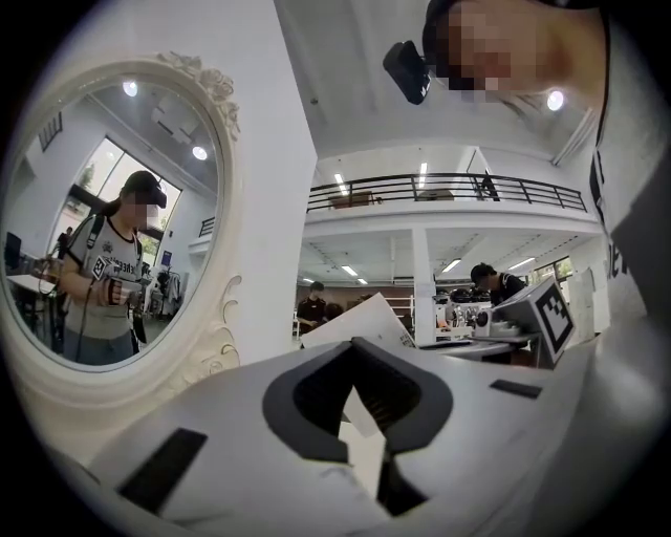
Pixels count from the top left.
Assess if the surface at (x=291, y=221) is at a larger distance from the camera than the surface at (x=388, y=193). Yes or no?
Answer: no
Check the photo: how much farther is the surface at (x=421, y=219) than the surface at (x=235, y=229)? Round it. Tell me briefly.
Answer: 1.9 m more distance.
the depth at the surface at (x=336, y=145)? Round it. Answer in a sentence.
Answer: It's about 2.6 m away.
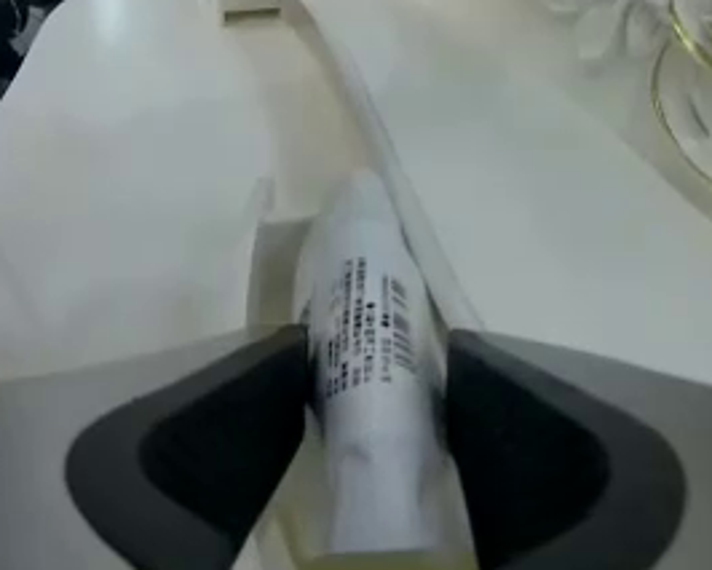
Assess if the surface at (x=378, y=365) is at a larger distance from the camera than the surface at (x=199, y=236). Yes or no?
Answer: no
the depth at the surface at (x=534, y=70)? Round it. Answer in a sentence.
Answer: It's about 0.2 m away.
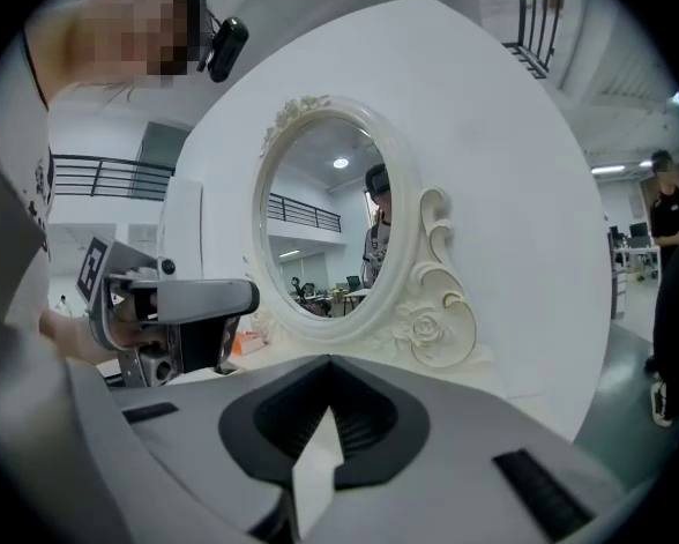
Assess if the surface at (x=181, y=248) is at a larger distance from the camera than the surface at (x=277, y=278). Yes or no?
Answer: yes
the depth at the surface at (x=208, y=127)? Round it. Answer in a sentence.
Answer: It's about 1.1 m away.
